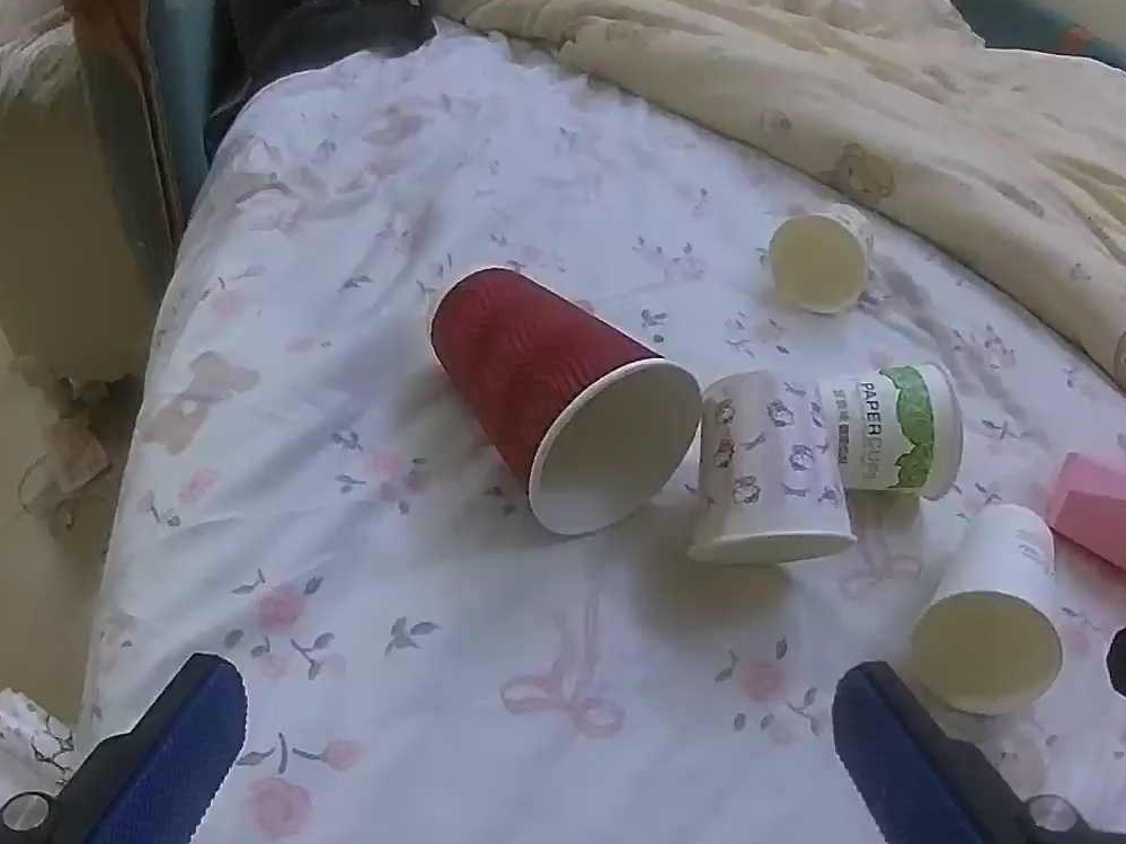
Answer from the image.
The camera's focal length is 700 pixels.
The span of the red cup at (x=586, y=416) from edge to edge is 73 mm.
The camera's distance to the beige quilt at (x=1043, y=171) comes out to 537 mm.
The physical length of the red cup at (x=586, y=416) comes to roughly 132 mm.
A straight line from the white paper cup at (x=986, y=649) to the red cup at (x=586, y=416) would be 199 mm long.
